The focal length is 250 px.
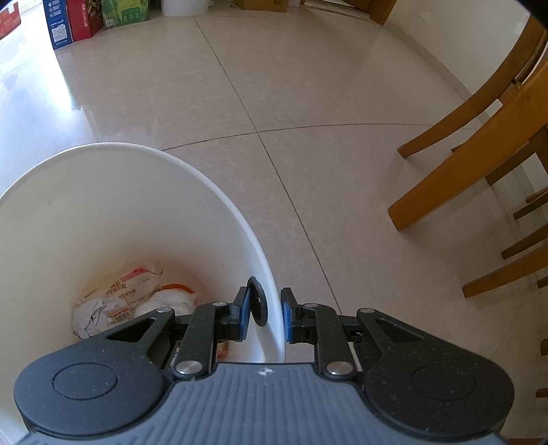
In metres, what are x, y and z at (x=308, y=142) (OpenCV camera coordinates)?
(0.083, -0.211, 0.536)

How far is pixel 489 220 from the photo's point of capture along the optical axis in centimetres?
65.7

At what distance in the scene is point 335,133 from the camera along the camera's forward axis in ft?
1.878

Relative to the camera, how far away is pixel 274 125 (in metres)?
0.533

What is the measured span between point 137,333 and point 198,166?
420 millimetres

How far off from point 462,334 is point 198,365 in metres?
0.658

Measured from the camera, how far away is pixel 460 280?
50.8 centimetres

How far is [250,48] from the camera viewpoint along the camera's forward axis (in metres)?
0.668

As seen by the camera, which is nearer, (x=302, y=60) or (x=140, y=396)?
(x=140, y=396)

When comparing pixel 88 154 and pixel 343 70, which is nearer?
pixel 88 154

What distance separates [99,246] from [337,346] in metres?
0.217

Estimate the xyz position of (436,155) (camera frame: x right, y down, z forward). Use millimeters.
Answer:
(550, -272, 678)

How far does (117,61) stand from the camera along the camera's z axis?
535mm

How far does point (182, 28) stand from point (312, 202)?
850mm

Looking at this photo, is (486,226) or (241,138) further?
(486,226)

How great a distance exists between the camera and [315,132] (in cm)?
55.5

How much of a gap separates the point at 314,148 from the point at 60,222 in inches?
19.76

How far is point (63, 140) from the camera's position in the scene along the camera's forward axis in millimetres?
407

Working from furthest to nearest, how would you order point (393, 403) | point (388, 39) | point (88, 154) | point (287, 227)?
point (388, 39), point (287, 227), point (88, 154), point (393, 403)

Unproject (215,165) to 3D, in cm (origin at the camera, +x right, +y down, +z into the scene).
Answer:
(-10.5, -13.5, 45.9)

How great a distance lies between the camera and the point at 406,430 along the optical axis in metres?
0.035

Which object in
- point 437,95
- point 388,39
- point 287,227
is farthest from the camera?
point 388,39

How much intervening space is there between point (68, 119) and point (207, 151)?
39.9 cm
